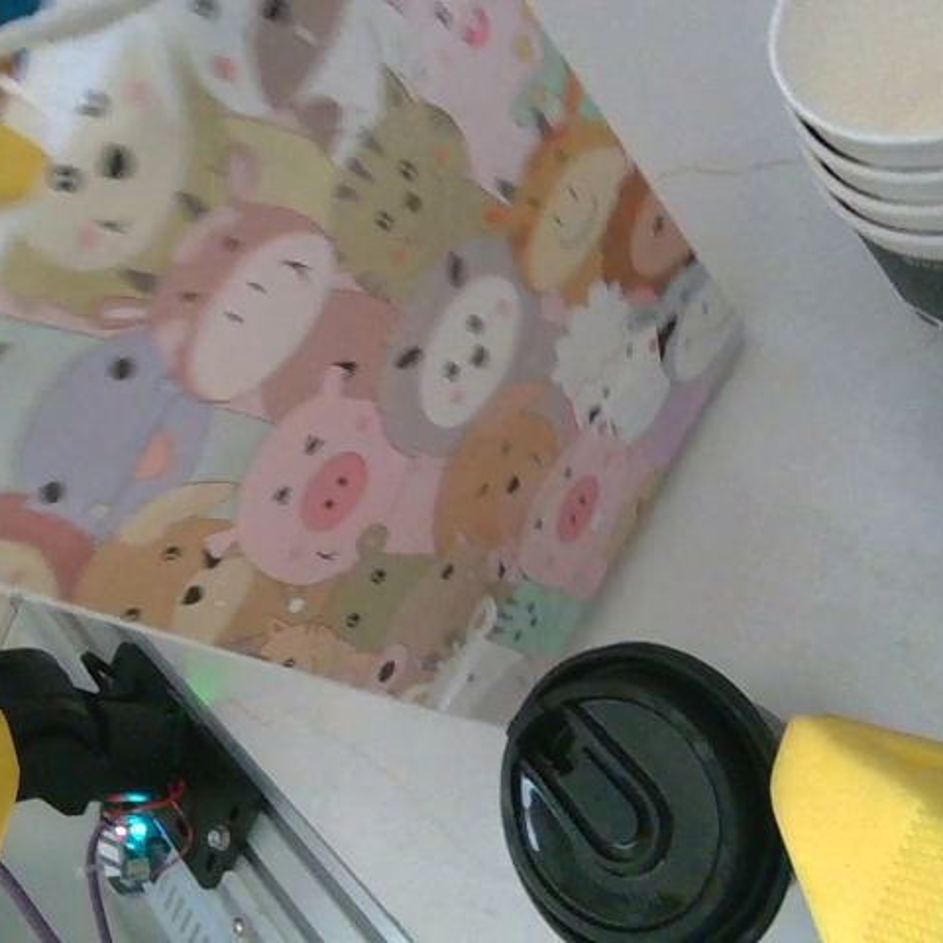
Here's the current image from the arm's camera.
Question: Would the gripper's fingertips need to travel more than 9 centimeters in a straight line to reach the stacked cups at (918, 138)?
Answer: yes

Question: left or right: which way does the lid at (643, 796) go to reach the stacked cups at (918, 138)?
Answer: right

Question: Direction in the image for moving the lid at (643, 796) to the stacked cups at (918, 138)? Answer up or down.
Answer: up

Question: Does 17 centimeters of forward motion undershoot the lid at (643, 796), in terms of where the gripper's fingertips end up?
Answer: no

